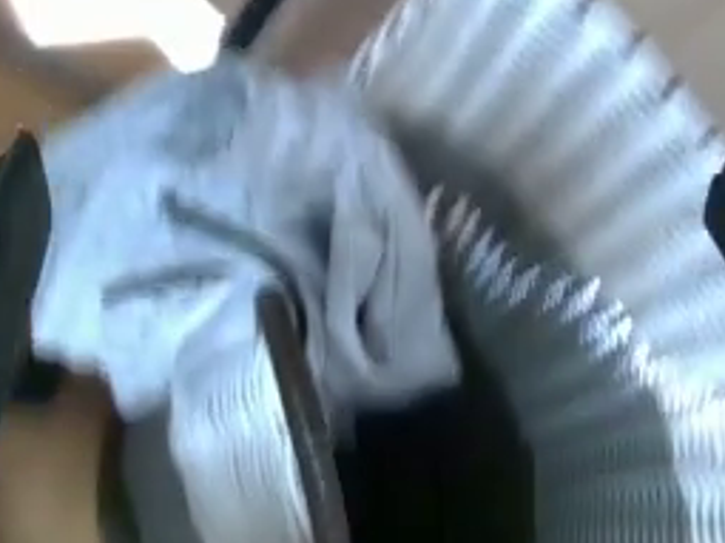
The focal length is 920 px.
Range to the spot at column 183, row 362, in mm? Maybe 371 millimeters.
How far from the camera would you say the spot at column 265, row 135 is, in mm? Close to 339 millimeters.
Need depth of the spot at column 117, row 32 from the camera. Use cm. 86.2 centimeters.
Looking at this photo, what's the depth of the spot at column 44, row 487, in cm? 77.2 centimeters from the camera.
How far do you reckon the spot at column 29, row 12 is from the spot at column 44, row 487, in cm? Somewhere around 42.7 centimeters.
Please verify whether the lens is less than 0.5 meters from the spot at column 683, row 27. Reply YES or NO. NO
